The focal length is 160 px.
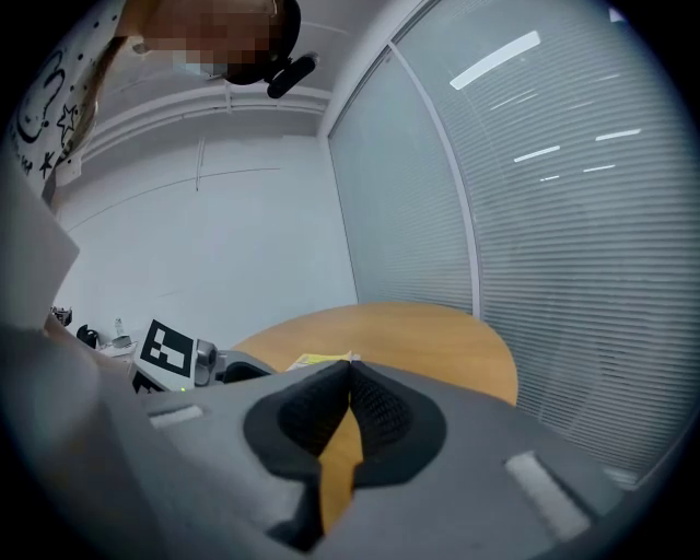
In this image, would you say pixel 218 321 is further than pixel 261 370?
Yes

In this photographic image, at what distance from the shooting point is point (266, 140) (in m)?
1.503

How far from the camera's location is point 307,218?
5.433 feet

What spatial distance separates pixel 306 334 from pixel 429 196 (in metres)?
0.885

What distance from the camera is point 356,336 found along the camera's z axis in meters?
0.589

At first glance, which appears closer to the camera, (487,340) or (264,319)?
(487,340)

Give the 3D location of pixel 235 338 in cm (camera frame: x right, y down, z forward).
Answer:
(-109.4, 57.5, 133.5)

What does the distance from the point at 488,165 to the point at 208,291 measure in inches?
82.64

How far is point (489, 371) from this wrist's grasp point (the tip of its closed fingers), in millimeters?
366

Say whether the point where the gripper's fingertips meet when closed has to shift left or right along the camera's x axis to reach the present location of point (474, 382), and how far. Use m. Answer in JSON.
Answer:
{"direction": "right", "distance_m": 0.251}

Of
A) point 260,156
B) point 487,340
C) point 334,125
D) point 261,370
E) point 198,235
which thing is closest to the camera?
point 261,370

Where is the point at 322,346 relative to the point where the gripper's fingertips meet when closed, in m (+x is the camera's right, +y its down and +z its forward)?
(-0.094, 0.187, 0.447)

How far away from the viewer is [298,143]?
165.5cm

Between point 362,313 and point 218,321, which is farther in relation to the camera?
point 218,321

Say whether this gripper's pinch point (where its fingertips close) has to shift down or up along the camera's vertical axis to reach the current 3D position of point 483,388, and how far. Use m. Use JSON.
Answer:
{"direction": "down", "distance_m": 0.155}

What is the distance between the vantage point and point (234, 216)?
1.371 metres

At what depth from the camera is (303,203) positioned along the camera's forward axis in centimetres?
164.6

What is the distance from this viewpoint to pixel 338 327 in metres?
0.705

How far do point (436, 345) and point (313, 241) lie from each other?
151.2 cm

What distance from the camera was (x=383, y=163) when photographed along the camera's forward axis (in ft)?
3.142

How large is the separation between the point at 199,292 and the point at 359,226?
62.63 inches

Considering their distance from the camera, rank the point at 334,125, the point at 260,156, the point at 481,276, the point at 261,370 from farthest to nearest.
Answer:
the point at 260,156 > the point at 334,125 > the point at 481,276 > the point at 261,370

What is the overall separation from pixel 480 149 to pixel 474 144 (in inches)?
1.42

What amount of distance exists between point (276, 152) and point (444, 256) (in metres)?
2.057

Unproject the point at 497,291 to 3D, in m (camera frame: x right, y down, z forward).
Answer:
(0.588, 0.054, 0.536)

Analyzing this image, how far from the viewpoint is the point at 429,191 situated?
0.732 m

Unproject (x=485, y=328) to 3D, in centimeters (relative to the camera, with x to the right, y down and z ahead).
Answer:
(42.3, 16.0, 42.5)
